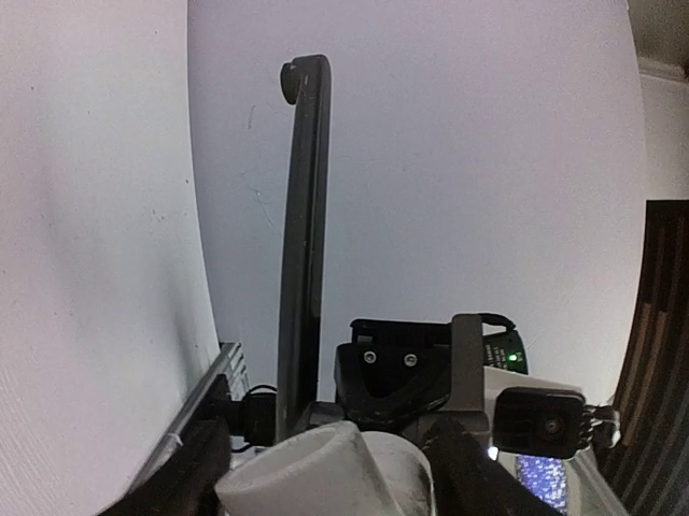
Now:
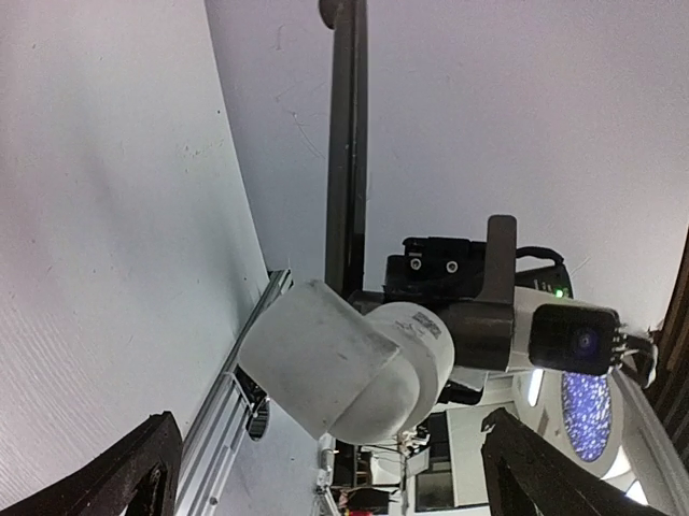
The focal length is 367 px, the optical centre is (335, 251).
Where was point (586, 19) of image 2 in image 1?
[538, 113]
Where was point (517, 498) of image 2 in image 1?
on the gripper
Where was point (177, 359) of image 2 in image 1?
[124, 413]
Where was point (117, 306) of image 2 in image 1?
[72, 351]
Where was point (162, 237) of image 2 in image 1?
[121, 292]
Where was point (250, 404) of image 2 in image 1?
hidden
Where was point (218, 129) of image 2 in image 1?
[184, 198]
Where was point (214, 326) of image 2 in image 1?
[163, 387]
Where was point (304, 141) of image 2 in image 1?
[264, 219]
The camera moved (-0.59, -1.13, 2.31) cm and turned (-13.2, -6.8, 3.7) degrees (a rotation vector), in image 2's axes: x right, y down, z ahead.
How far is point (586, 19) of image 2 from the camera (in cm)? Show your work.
In image 1: (538, 113)
Lens distortion: too large to triangulate
Depth ≈ 44.9 cm
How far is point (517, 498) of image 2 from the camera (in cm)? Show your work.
In image 1: it moves with the camera, so can't triangulate
Depth ≈ 7.4 cm
